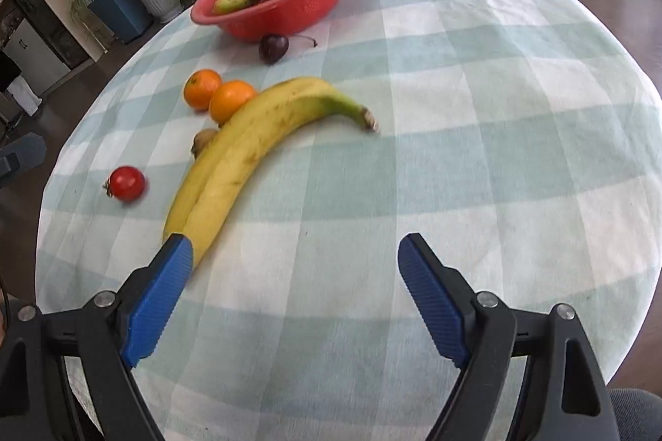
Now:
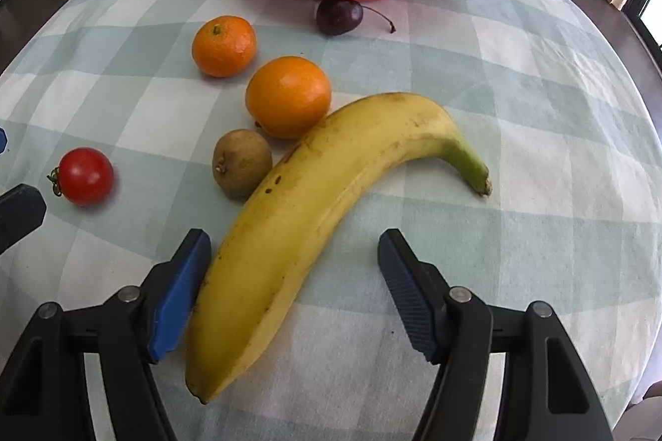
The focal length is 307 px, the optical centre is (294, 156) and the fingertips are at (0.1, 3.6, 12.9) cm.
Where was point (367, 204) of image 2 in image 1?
[286, 156]
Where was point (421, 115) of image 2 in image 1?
[299, 87]
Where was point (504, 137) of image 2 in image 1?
[393, 85]
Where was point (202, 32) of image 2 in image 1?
[187, 84]
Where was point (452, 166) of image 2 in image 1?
[347, 116]
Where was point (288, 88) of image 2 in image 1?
[227, 99]
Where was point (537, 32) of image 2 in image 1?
out of view
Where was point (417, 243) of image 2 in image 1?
[322, 173]
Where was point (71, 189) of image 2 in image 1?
[118, 191]
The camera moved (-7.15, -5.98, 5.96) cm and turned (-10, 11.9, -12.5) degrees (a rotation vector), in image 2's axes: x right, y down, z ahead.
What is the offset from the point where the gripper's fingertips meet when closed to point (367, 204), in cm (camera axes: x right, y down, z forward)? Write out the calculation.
Match in image 1: (286, 156)
Lens distortion: small
With the camera's turn undone = (286, 156) rotated by (10, -11.9, 12.5) degrees = (227, 92)
Shift in x = 227 - 367 = -140 px
Pixels from centre = 227 - 294 = -67 px
Depth = (focal length * move right - pixels from centre * move ahead) / shift = (307 * (-7.15) - (-67) * 5.96) / (-140) = (-2195.05 - (-399.32)) / (-140) = -1795.73 / (-140) = 12.8 cm
Right of the camera ≈ 3.2 cm
Down from the camera ≈ 2.1 cm
Offset = (right, down, depth) - fingertips = (3.2, 2.1, 12.8) - (0.1, 3.6, 12.9) = (3.1, -1.5, -0.1) cm
If I closed now, would that point be between the fingertips? maybe
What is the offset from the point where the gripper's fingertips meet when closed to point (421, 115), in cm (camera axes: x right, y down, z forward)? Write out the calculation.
Match in image 1: (299, 87)
Lens distortion: small
With the camera's turn undone = (299, 87) rotated by (10, -11.9, 12.5) degrees = (256, 22)
Shift in x = 256 - 421 = -165 px
Pixels from centre = 256 - 294 = -38 px
Depth = (focal length * move right - pixels from centre * move ahead) / shift = (307 * (-7.15) - (-38) * 5.96) / (-165) = (-2195.05 - (-226.48)) / (-165) = -1968.57 / (-165) = 11.9 cm
Right of the camera ≈ 5.3 cm
Down from the camera ≈ -1.7 cm
Offset = (right, down, depth) - fingertips = (5.3, -1.7, 11.9) - (0.1, 3.6, 12.9) = (5.2, -5.3, -1.0) cm
If I closed now, would that point be between the fingertips? no
